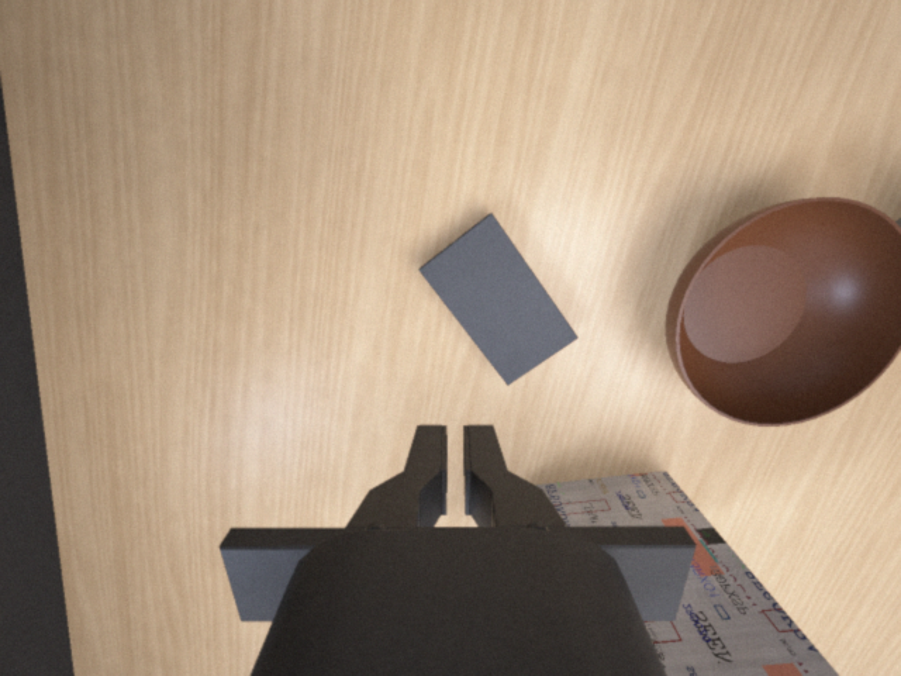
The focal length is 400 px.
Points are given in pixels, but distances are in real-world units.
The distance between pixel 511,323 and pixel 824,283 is 22cm.
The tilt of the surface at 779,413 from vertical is 10°.
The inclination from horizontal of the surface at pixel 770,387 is 51°.
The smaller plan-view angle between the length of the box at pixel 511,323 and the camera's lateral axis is 53°.
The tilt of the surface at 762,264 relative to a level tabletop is 0°.
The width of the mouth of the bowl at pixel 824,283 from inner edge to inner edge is 14cm.
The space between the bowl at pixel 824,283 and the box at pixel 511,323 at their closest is 6cm.
